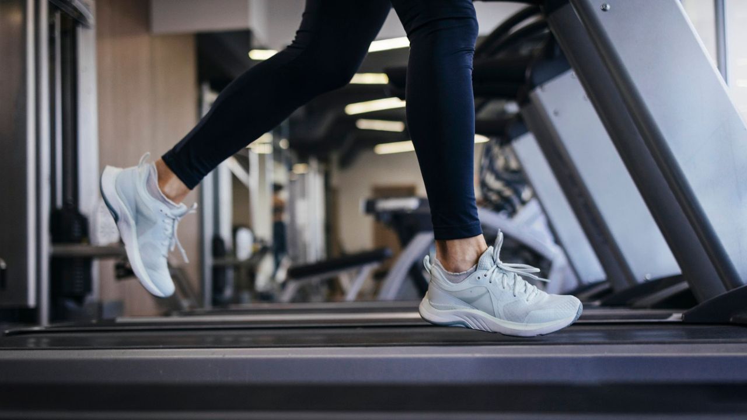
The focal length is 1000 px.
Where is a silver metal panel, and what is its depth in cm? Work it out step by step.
Pixel: (605, 178)
Edge pixels: (550, 81), (660, 276)
Size in the image = √((660 − 550)² + (276 − 81)²) = 224 px
Actual size ≈ 64.0 cm
Depth = focal length × actual size / size in the image = 1000 × 64.0 / 224 = 285.7 cm
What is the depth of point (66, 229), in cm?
313.1
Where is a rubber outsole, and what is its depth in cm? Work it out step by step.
Pixel: (490, 321)
Edge pixels: (420, 313), (573, 322)
Size in the image = √((573 − 420)² + (322 − 313)²) = 153 px
Actual size ≈ 27.0 cm
Depth = focal length × actual size / size in the image = 1000 × 27.0 / 153 = 176.5 cm
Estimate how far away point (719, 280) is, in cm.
201.8
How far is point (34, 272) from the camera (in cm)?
294.1
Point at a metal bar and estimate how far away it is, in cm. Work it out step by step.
Pixel: (576, 195)
Edge pixels: (530, 95), (624, 287)
Size in the image = √((624 − 530)² + (287 − 95)²) = 214 px
Actual size ≈ 65.6 cm
Depth = focal length × actual size / size in the image = 1000 × 65.6 / 214 = 306.5 cm
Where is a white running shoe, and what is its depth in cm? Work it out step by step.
Pixel: (496, 300)
Edge pixels: (429, 291), (581, 308)
Size in the image = √((581 − 429)² + (308 − 291)²) = 153 px
Actual size ≈ 26.7 cm
Depth = focal length × actual size / size in the image = 1000 × 26.7 / 153 = 174.5 cm
